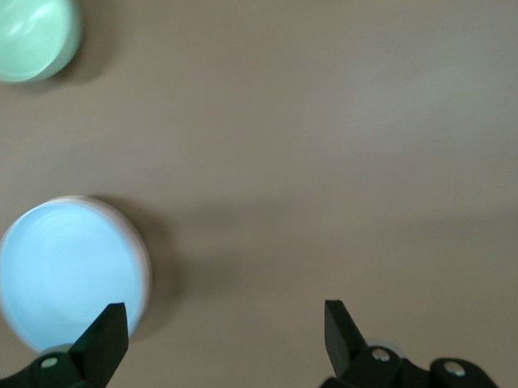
Measure the gap from the fingertips to the blue plate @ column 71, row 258. [cm]
About 33.6 centimetres.
